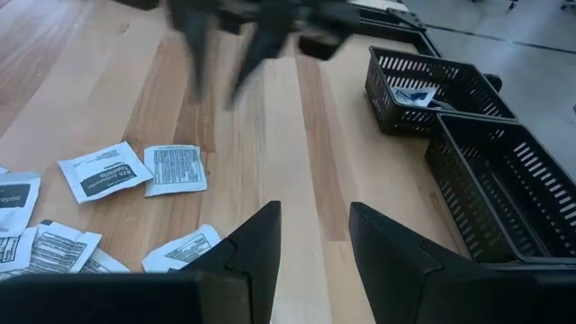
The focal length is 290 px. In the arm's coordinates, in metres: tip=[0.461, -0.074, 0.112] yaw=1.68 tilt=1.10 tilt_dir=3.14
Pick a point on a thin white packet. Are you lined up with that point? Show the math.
Thin white packet: pixel (19, 183)
Spot straight below the gripper: (266, 306)
Gap right in the image: about -0.187 m
Gap up in the image: about 0.071 m
Image right, in the arm's axes = (cos(yaw), sin(yaw)) = (cos(1.68), sin(1.68)) = (-0.109, 0.994)
Image up, in the arm's axes = (-sin(yaw), cos(yaw)) = (-0.994, -0.109)
Move = gap right * image right + gap up * image up = -0.187 * (-0.109, 0.994) + 0.071 * (-0.994, -0.109) = (-0.050, -0.194) m
New position = tip + move = (0.461, -0.074) + (-0.050, -0.194) = (0.411, -0.268) m
Length of the move = sqrt((-0.050)^2 + (-0.194)^2) = 0.200 m
Lined up (within 0.02 m)? 0.200 >= 0.02, so no
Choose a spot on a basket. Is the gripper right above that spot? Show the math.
Basket: pixel (507, 187)
Spot straight below the gripper: (266, 306)
Gap right in the image: about 0.260 m
Gap up in the image: about 0.132 m
Image right, in the arm's axes = (cos(yaw), sin(yaw)) = (cos(1.68), sin(1.68)) = (-0.109, 0.994)
Image up, in the arm's axes = (-sin(yaw), cos(yaw)) = (-0.994, -0.109)
Move = gap right * image right + gap up * image up = 0.260 * (-0.109, 0.994) + 0.132 * (-0.994, -0.109) = (-0.160, 0.244) m
New position = tip + move = (0.461, -0.074) + (-0.160, 0.244) = (0.301, 0.170) m
Length of the move = sqrt((-0.160)^2 + 0.244^2) = 0.292 m
Lined up (within 0.02 m)? 0.292 >= 0.02, so no
